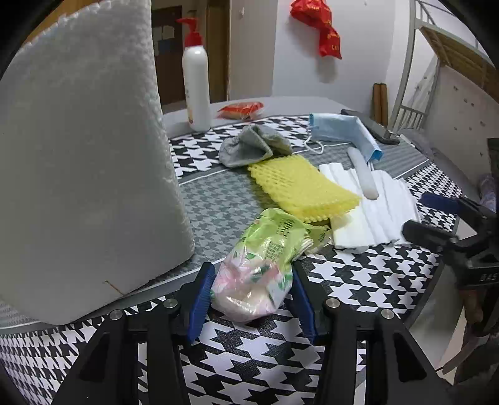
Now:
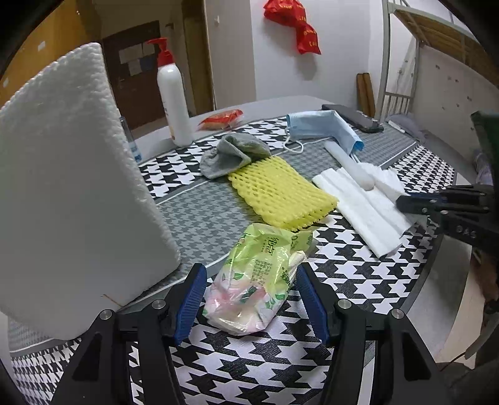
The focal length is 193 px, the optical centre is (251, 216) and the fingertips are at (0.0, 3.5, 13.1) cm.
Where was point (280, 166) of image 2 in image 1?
[301, 163]
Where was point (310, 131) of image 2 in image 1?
[331, 134]
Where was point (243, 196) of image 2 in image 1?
[261, 184]
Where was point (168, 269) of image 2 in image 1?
[179, 260]
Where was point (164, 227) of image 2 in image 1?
[185, 213]
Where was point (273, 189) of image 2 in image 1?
[293, 181]
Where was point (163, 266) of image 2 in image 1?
[174, 257]
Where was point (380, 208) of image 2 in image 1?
[394, 220]
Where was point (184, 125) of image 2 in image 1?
[205, 110]
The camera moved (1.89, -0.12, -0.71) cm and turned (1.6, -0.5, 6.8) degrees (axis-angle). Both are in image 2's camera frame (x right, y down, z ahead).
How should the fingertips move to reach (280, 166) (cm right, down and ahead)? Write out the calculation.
Same point in image 1: (301, 163)
Lens distortion: too large to triangulate
Depth by eye ≈ 21.4 cm
Right of the camera ≈ 3.4 cm
Down from the camera ≈ -5.8 cm
From the fingertips = (right, down, depth) − fingertips = (3.4, -5.8, 21.4) − (0.0, 3.5, 13.1) = (3.4, -9.3, 8.3) cm
Between the fingers? no
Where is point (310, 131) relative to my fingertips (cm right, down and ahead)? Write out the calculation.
Same point in image 1: (331, 134)
Lens distortion: too large to triangulate
Depth by eye ≈ 27.5 cm
Right of the camera ≈ 9.5 cm
Down from the camera ≈ -13.6 cm
From the fingertips = (right, down, depth) − fingertips = (9.5, -13.6, 27.5) − (0.0, 3.5, 13.1) = (9.5, -17.1, 14.4) cm
Between the fingers? no
